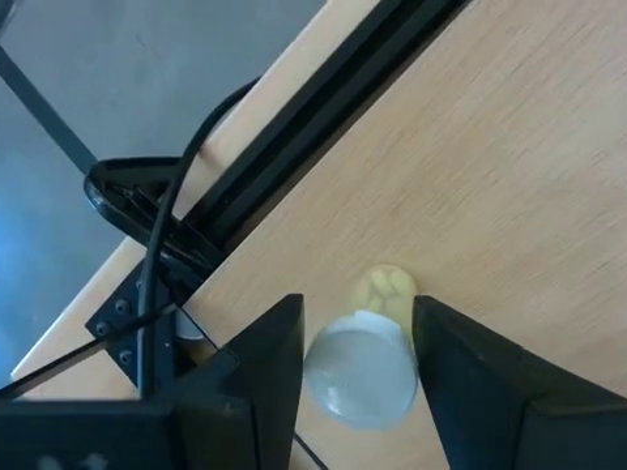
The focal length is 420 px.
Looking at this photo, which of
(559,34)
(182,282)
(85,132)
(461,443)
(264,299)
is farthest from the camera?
(85,132)

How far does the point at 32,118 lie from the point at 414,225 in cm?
170.2

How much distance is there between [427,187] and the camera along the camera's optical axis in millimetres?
145

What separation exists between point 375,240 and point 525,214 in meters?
0.051

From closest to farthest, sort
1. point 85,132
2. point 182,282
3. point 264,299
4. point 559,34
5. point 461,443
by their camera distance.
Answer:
point 461,443
point 559,34
point 264,299
point 182,282
point 85,132

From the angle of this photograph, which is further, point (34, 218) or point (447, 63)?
point (34, 218)

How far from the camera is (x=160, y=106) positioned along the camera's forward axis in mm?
1304

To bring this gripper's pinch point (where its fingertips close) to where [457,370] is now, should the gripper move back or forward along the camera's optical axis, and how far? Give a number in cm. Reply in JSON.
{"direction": "back", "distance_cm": 3.2}

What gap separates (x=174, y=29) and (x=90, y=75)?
0.346m

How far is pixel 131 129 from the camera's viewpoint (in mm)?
1354

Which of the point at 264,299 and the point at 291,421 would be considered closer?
the point at 291,421

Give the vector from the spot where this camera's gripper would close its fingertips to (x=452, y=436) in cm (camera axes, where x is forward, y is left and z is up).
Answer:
(-2.9, -1.5, -1.9)

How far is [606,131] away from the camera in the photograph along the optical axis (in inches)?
4.94

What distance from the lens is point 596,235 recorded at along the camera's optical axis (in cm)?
13.2

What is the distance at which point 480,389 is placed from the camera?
69mm

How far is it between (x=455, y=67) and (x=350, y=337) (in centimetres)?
9.4

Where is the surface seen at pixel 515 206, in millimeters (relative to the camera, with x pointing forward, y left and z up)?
(138, -67, 9)

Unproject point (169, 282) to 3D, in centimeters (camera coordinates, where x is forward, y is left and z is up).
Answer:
(20.3, 6.9, -2.3)

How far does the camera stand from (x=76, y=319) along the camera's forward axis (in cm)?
26.8

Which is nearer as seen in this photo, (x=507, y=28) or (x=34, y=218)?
(x=507, y=28)

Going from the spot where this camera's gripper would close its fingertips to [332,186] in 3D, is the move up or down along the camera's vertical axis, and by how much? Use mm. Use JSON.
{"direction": "up", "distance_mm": 38}

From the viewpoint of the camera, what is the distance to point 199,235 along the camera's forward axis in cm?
20.2

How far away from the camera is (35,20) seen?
55.03 inches

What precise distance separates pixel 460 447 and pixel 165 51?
1402 millimetres

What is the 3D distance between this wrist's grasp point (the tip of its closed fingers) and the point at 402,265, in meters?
0.050

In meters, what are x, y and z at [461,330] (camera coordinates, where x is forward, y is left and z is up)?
(0.081, -0.029, -0.019)

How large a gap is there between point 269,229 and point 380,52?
83mm
